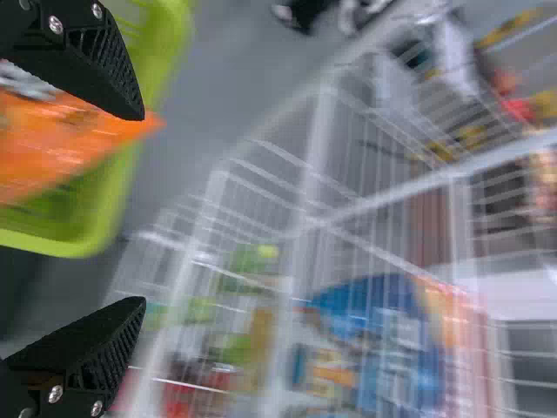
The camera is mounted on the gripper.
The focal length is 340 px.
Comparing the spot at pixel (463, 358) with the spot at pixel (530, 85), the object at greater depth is the spot at pixel (530, 85).
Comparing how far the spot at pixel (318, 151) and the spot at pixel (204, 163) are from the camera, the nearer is the spot at pixel (318, 151).
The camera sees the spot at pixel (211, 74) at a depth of 151 cm.
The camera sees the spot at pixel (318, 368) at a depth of 43 cm.
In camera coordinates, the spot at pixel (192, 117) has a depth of 139 cm.
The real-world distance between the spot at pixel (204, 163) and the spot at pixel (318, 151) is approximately 110 cm.
